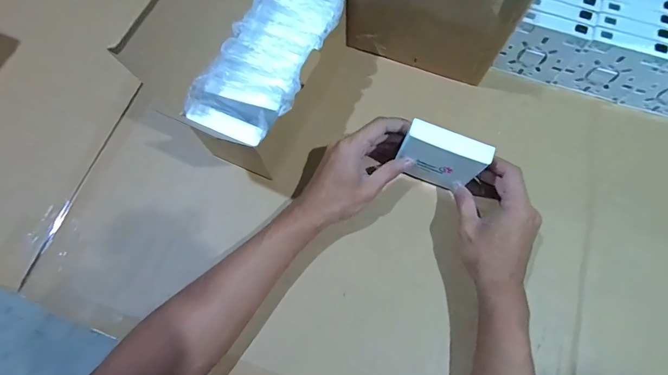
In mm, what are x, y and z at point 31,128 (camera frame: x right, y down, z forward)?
(-469, -92, 553)

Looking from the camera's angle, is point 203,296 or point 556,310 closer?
point 203,296

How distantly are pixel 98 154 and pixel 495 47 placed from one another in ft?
1.644

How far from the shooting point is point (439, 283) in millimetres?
405

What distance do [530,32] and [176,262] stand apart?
51.2cm

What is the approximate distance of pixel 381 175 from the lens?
1.289 feet

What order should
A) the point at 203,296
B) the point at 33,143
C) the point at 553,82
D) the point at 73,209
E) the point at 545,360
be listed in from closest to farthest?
the point at 203,296 < the point at 545,360 < the point at 73,209 < the point at 553,82 < the point at 33,143

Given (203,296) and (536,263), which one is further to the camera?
(536,263)

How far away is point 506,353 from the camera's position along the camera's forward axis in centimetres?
32.3

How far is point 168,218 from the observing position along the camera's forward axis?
0.450 meters

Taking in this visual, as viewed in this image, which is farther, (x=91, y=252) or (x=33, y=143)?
(x=33, y=143)

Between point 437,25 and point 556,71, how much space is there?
17.2 cm

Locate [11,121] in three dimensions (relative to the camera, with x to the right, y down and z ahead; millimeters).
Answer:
(-474, -97, 525)

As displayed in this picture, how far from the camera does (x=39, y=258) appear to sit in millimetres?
408

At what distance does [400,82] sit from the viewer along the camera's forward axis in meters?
0.495

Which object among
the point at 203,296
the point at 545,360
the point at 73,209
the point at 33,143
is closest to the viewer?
the point at 203,296

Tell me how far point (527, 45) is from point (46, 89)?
68.8 cm

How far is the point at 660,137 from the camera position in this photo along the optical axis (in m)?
0.465

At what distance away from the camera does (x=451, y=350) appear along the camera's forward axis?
0.379m

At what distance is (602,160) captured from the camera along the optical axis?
1.495 feet

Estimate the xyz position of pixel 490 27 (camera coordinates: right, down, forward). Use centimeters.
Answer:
(17.0, -17.3, 38.8)

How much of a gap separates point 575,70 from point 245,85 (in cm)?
40.6

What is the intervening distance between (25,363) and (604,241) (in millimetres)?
1448
